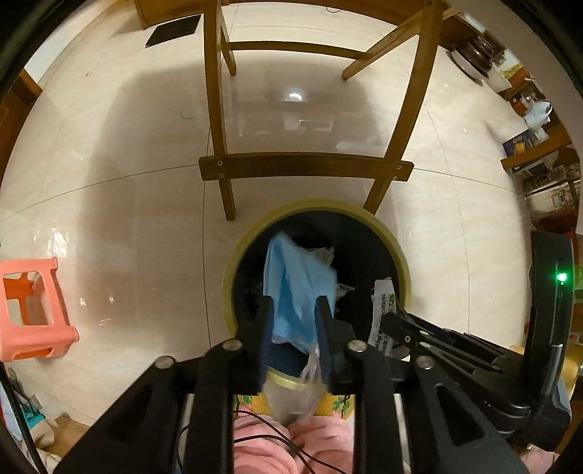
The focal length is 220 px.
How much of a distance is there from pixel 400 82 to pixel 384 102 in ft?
0.664

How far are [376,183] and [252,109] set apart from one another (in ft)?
1.282

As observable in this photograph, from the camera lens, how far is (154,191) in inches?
18.77

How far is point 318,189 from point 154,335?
529 mm

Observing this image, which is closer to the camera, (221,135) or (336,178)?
(221,135)

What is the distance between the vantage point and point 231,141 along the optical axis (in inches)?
20.42

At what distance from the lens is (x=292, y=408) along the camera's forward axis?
0.443 m

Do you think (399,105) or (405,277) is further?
(399,105)

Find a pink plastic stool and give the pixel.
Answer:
(33,310)

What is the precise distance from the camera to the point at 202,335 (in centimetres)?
44.9

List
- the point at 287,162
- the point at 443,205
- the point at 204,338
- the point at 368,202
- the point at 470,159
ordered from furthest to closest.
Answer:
the point at 470,159, the point at 443,205, the point at 368,202, the point at 204,338, the point at 287,162

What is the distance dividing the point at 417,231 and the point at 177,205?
0.618 meters

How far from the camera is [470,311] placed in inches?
21.33

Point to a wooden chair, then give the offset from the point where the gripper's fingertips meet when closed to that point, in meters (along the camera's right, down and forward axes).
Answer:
[306,168], offset (0.027, -0.171, 0.242)

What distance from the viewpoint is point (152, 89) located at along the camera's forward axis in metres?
0.511

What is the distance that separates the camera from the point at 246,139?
524mm

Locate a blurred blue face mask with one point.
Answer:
(295,284)

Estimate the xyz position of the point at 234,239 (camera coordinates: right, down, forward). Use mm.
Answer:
(-125, -16, 485)

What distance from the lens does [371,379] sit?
57 millimetres

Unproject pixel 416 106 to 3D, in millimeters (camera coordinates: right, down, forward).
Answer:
(215, -241, 285)
